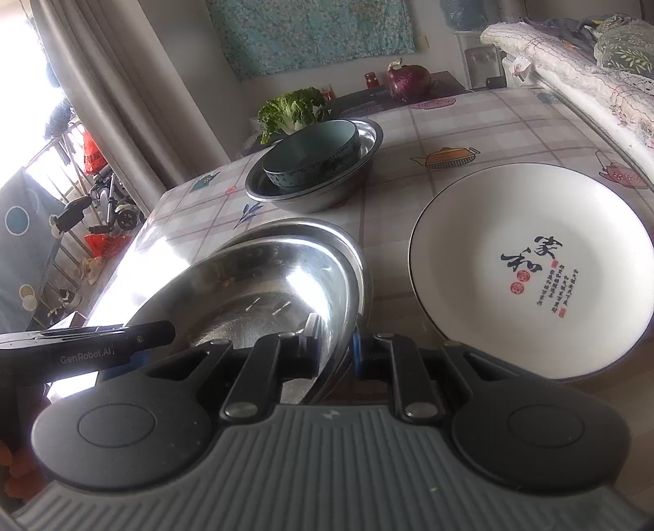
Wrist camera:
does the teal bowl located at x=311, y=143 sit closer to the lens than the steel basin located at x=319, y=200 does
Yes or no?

no

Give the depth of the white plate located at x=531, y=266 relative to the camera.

184 mm

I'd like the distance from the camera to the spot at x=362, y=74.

1833 mm

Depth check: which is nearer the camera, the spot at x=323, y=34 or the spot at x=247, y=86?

the spot at x=323, y=34

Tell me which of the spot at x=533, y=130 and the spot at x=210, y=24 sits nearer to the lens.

the spot at x=533, y=130

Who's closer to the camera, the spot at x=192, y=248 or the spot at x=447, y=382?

the spot at x=447, y=382

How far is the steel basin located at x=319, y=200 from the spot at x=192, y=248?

205 mm

